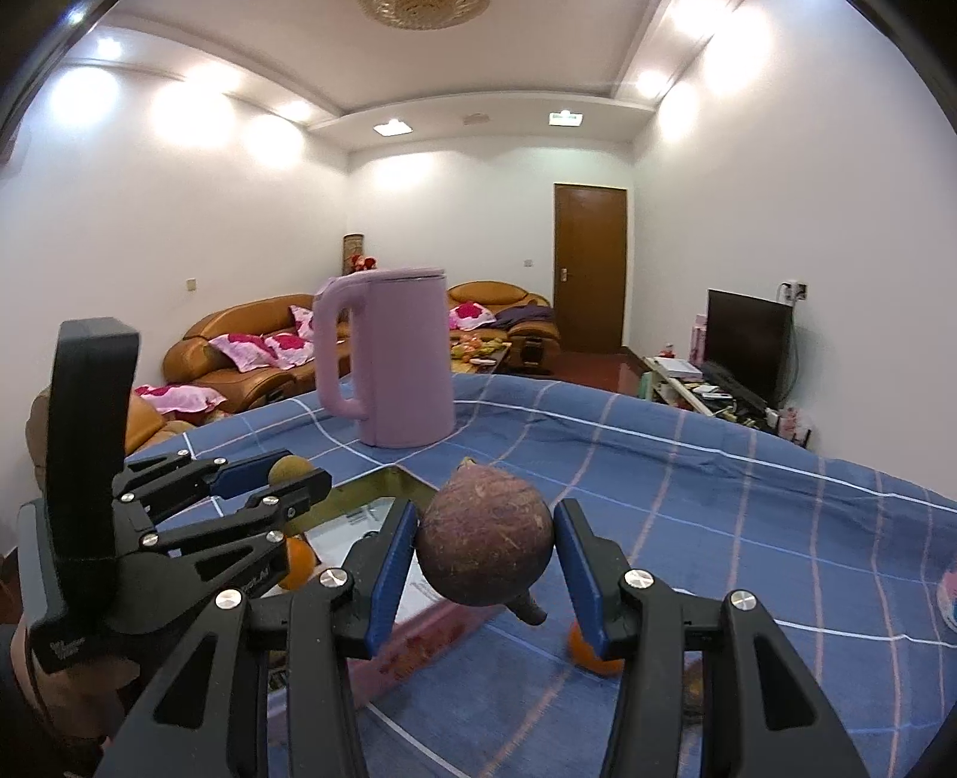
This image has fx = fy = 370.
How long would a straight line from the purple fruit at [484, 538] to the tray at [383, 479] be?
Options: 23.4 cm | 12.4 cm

23.4 cm

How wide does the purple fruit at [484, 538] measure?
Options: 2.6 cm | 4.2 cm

4.2 cm

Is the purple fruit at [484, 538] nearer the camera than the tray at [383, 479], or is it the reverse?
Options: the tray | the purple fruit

the purple fruit

